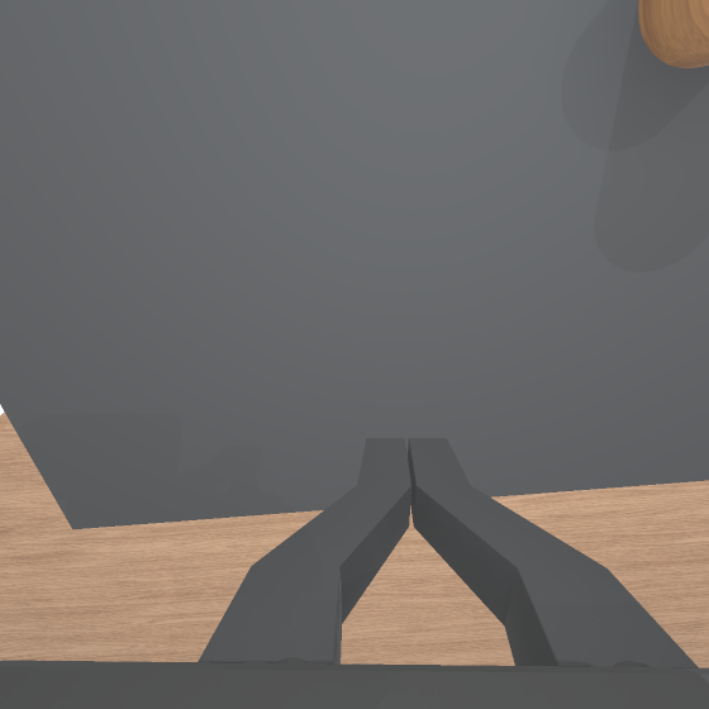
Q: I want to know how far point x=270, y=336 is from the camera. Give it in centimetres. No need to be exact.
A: Approximately 21cm.
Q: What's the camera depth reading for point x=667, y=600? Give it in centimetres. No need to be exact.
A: Around 175cm.
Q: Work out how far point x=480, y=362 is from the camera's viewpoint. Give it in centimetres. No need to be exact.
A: Close to 22cm.
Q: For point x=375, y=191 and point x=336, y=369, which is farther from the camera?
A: Point x=336, y=369 is further.
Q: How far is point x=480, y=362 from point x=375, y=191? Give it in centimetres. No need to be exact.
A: Estimated: 9cm.
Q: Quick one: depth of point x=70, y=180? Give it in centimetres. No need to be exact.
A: It's 18cm away.
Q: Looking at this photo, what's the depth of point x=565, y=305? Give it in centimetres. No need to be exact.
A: Roughly 20cm from the viewpoint.
